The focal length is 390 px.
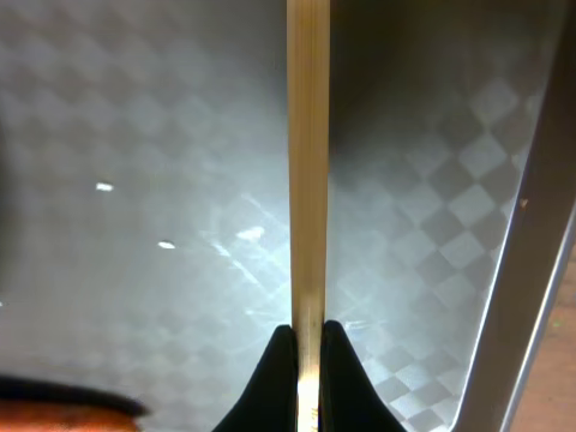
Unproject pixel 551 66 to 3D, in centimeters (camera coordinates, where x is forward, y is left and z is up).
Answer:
(11.6, -8.1, 4.6)

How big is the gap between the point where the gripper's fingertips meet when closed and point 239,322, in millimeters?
77

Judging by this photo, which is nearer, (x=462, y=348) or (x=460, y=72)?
(x=460, y=72)

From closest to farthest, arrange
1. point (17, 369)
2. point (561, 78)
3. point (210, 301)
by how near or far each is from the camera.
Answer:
point (561, 78) → point (210, 301) → point (17, 369)

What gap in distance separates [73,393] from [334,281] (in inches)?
5.89

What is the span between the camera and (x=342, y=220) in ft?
0.473

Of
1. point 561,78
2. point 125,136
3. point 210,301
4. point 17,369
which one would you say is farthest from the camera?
point 17,369

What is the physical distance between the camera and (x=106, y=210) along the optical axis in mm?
155

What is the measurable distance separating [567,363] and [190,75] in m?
0.185

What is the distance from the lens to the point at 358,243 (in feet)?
0.482

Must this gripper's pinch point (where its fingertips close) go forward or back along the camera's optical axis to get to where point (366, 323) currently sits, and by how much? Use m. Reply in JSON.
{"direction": "forward", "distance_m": 0.065}

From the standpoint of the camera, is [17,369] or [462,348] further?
[17,369]

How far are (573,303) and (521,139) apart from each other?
0.071m

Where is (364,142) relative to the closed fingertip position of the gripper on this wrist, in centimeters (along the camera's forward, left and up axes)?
(3.7, -2.4, 6.0)

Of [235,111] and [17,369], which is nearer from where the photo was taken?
[235,111]

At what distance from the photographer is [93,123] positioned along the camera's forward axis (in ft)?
0.466

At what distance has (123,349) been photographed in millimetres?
183

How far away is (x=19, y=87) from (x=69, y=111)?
0.019 meters

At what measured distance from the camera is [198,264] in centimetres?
15.9

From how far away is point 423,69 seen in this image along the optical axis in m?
0.121

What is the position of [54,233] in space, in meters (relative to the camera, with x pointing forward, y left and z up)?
(0.162, 0.097, -0.007)

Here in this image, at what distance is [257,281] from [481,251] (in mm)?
87

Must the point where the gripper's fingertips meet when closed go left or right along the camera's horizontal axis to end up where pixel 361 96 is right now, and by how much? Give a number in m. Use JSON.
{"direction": "right", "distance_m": 0.023}

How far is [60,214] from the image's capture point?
6.25 inches

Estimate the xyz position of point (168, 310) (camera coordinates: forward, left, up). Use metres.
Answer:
(0.171, 0.052, -0.041)

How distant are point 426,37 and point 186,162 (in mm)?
91

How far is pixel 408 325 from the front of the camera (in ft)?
0.519
